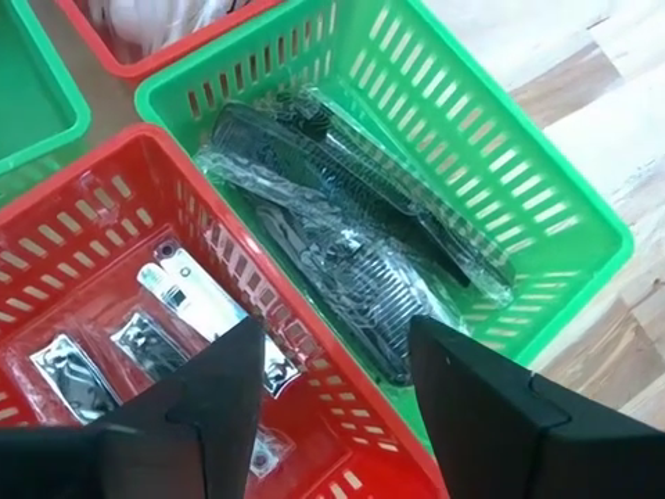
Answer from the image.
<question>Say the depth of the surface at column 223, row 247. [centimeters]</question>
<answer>Maybe 15 cm.</answer>
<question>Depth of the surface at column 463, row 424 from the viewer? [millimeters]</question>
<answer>It's about 81 mm away.</answer>
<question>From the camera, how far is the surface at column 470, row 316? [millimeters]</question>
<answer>Estimated at 191 mm.</answer>
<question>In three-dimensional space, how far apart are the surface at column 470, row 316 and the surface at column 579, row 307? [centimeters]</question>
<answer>About 4 cm apart.</answer>
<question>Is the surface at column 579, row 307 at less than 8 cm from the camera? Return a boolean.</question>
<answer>false</answer>
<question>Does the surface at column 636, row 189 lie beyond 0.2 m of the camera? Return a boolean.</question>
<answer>true</answer>
